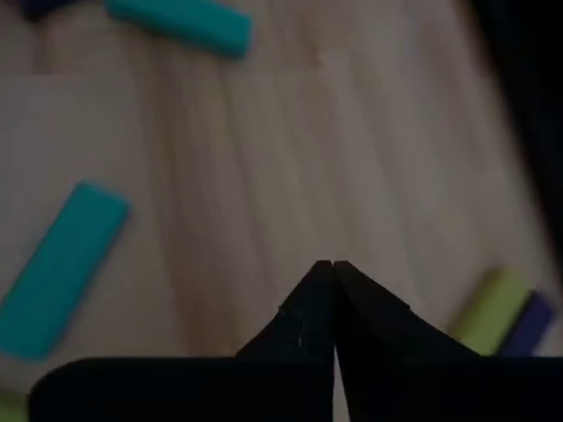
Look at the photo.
Question: gripper-frame offset to the cyan block located at (56,285) in cm?
Answer: left: 11.2 / down: 2.9 / forward: 4.4

